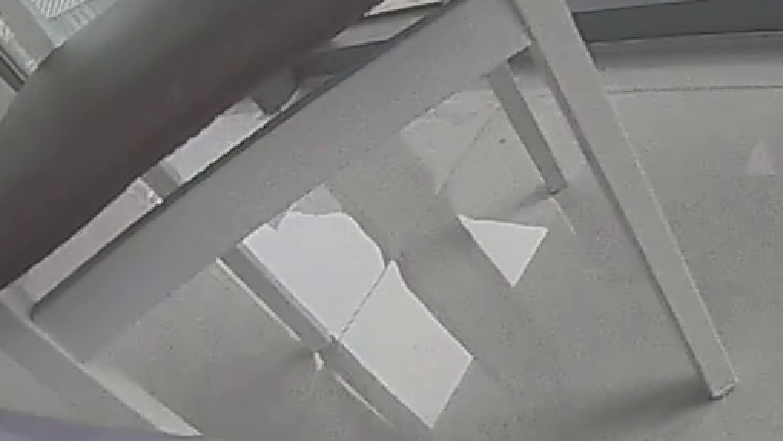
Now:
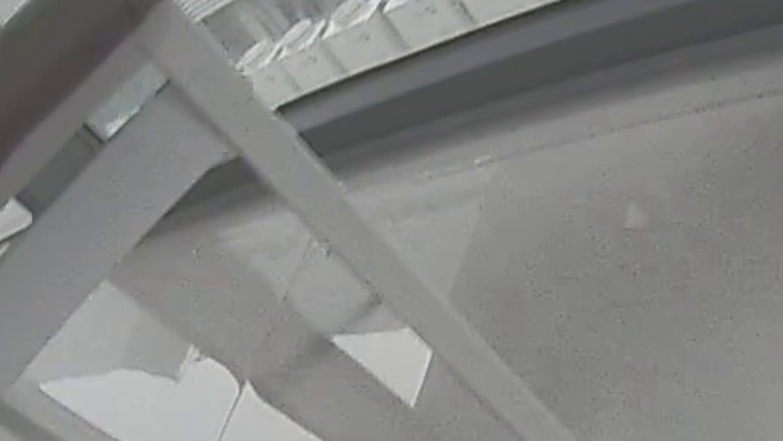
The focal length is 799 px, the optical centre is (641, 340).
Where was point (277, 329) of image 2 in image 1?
[428, 201]
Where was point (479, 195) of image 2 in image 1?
[654, 118]
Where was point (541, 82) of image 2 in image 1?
[728, 26]
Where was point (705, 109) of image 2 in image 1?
out of view
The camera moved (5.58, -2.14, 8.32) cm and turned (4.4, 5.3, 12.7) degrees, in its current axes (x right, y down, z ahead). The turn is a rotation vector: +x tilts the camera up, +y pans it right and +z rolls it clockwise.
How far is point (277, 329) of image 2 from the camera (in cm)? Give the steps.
Same point in image 1: (428, 201)
Lens distortion: too large to triangulate
Depth by eye ≈ 88.3 cm
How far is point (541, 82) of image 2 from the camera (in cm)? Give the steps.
Same point in image 1: (728, 26)
Lens distortion: too large to triangulate
Depth by eye ≈ 91.1 cm
